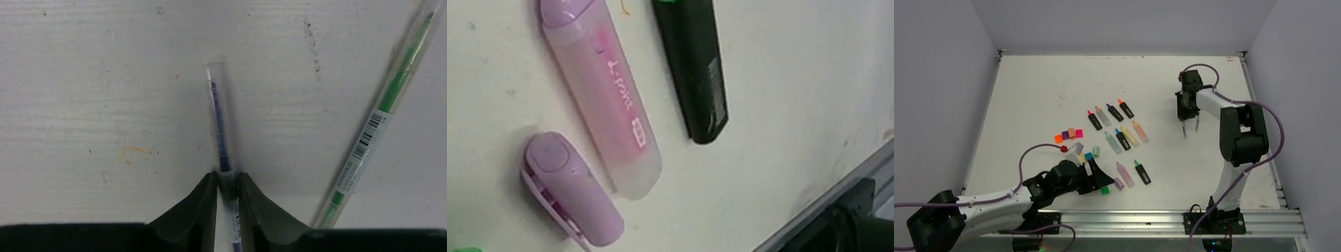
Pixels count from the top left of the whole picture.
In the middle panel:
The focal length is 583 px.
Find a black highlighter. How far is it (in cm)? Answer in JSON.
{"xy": [691, 63], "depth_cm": 23.5}
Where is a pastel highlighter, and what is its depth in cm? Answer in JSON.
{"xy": [596, 77], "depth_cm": 18.8}
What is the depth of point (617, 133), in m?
0.203
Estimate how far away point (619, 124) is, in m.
0.201
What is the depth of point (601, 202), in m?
0.186
